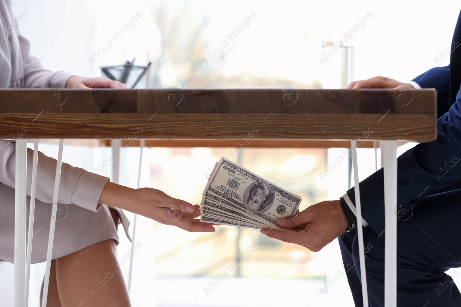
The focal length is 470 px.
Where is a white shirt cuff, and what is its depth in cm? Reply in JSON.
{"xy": [353, 208], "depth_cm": 77.4}
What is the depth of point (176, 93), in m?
0.59
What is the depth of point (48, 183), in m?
0.76
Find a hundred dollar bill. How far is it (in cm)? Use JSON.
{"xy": [251, 192], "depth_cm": 79.0}
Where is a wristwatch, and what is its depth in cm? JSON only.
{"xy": [348, 215], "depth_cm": 79.0}
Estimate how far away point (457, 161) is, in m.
0.72
